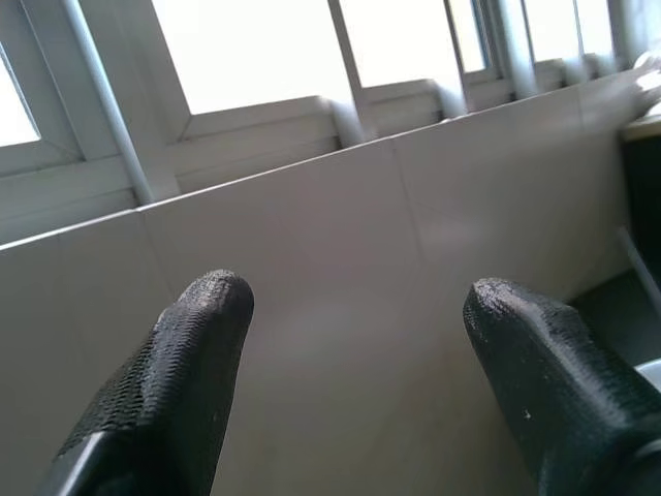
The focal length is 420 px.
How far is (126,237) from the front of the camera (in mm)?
205

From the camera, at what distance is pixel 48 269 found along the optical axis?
0.605 ft

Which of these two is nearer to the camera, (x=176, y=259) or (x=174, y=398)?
(x=174, y=398)

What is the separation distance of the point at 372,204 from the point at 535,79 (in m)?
0.464

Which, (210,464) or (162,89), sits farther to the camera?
(162,89)

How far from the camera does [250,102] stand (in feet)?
1.203

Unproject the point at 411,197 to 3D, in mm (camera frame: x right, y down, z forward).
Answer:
(65, -41, 346)

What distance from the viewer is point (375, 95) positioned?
0.449 metres

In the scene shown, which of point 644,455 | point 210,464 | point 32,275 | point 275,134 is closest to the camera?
point 644,455

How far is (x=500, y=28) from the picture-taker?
0.620 m

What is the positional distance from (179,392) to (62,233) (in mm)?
162

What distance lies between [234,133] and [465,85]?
0.300m

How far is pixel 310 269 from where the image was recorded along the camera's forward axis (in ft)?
0.912

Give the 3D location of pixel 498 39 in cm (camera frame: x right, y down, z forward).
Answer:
(24.7, -31.2, 62.0)

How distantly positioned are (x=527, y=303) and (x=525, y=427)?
0.023 meters

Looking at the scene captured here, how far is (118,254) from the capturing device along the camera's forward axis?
0.203m

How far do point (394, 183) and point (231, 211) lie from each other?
14.3 cm

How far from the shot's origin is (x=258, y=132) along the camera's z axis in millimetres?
351

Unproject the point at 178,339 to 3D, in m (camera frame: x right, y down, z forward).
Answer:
(-0.027, 0.016, 0.071)

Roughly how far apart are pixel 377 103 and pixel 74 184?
305mm

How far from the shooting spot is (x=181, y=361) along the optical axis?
2.63 inches

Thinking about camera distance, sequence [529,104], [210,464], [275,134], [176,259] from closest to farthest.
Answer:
[210,464], [176,259], [275,134], [529,104]

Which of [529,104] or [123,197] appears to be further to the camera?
[529,104]
